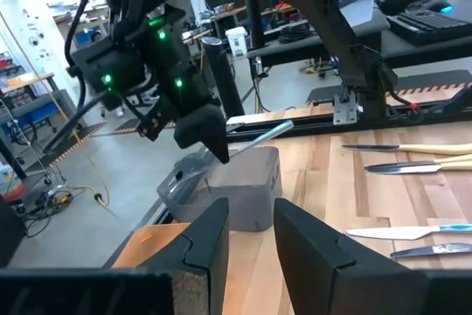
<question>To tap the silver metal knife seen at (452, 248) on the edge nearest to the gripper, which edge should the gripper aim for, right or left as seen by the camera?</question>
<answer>left</answer>
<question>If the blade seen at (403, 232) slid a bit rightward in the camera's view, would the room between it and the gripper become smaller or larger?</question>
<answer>larger</answer>
